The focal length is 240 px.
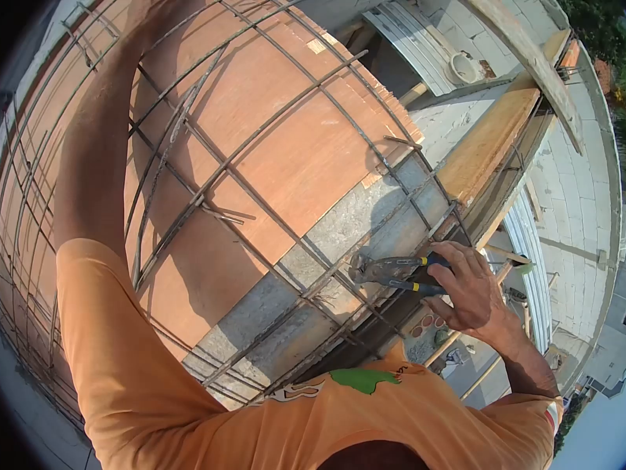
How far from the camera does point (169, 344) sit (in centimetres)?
27.0

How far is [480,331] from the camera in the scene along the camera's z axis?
230 millimetres

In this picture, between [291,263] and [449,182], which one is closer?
[291,263]

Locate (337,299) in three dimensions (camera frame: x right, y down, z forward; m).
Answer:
(0.032, 0.088, 0.319)

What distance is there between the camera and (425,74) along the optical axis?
1290mm

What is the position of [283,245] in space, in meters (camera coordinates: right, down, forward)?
(-0.035, 0.012, 0.277)

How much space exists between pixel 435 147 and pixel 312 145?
0.550m

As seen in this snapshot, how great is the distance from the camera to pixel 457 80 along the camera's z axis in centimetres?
127.7

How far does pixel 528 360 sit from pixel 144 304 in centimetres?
54.0

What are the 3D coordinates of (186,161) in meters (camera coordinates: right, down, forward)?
(-0.149, -0.084, 0.242)

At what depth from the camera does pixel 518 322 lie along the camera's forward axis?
0.211 metres

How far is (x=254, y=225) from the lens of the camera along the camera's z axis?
0.876 feet

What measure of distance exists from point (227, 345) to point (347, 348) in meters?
0.182

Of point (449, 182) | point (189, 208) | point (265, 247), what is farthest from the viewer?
point (449, 182)

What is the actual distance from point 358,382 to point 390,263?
148mm

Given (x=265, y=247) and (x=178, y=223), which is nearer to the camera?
(x=178, y=223)

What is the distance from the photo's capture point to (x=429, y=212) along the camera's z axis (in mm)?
311

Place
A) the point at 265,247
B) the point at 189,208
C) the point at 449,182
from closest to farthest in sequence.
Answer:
the point at 189,208, the point at 265,247, the point at 449,182

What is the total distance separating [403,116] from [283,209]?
195 millimetres

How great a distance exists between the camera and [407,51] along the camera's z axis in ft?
4.071

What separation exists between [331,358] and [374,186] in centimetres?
26.4

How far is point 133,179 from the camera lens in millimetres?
228

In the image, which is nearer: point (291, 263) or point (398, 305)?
point (291, 263)
